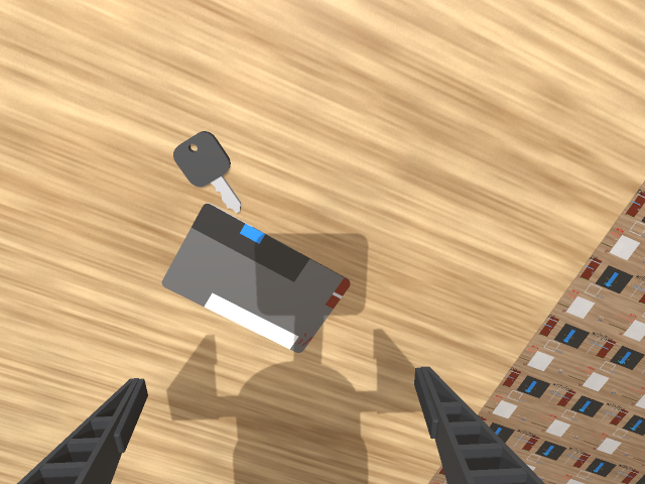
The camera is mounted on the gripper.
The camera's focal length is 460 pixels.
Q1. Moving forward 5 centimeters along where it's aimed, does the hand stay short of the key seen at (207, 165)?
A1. yes

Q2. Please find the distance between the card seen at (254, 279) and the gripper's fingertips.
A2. 10.4 centimeters

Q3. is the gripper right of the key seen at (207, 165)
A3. yes

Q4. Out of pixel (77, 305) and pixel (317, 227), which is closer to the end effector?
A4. pixel (317, 227)

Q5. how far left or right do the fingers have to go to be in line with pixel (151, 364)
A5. left by 8.1 centimeters

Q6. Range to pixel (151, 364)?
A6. 26.5 centimeters

